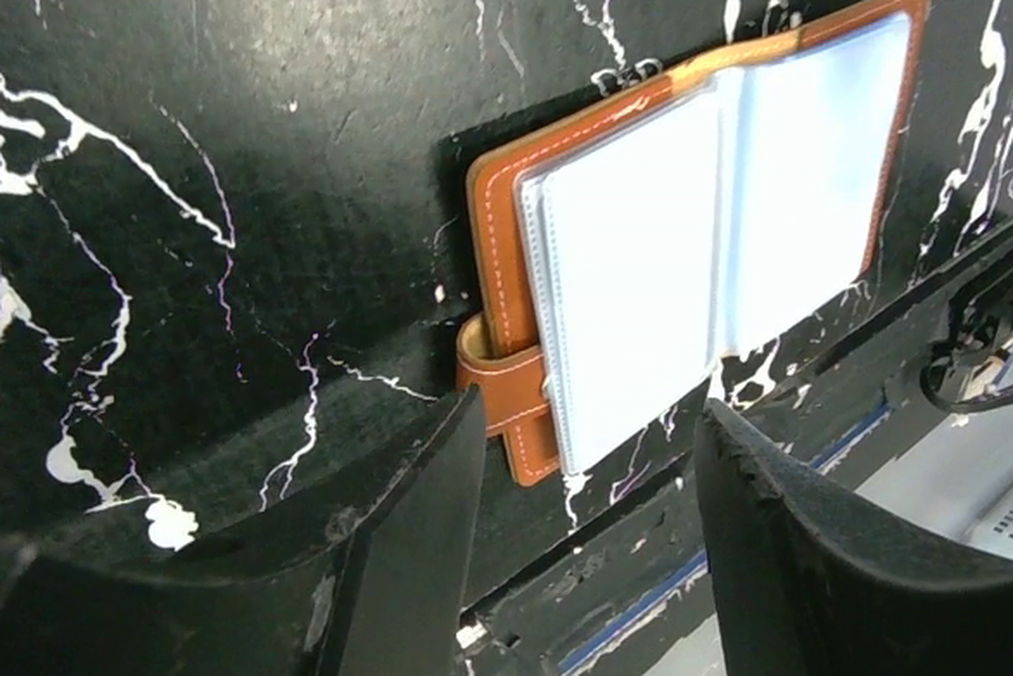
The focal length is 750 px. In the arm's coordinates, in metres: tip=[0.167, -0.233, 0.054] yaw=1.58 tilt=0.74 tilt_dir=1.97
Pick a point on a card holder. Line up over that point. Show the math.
Card holder: pixel (498, 353)
Spot straight below the gripper: (489, 326)
Error right in the picture: about 0.002 m
Error up in the picture: about -0.008 m
Picture right, in the arm's axes = (cos(yaw), sin(yaw)) = (cos(1.58), sin(1.58)) = (-0.009, 1.000)
Picture up, in the arm's axes = (-sin(yaw), cos(yaw)) = (-1.000, -0.009)
Move = error right * picture right + error up * picture up = 0.002 * (-0.009, 1.000) + (-0.008) * (-1.000, -0.009) = (0.008, 0.002) m
Target = tip + move = (0.167, -0.233) + (0.008, 0.002) = (0.175, -0.231) m
Distance to move = sqrt(0.008^2 + 0.002^2) = 0.008 m
Lined up already (within 0.02 m)? 0.008 < 0.02, so yes
